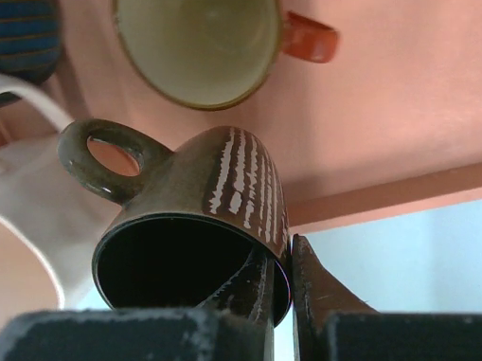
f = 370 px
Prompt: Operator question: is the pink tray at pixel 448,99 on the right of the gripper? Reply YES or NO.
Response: YES

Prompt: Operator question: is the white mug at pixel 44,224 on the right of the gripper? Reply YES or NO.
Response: NO

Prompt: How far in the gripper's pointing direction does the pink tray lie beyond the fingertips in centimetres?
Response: about 7.9 cm

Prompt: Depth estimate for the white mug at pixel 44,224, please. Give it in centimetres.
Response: about 15.7 cm

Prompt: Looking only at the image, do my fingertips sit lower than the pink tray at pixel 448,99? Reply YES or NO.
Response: YES

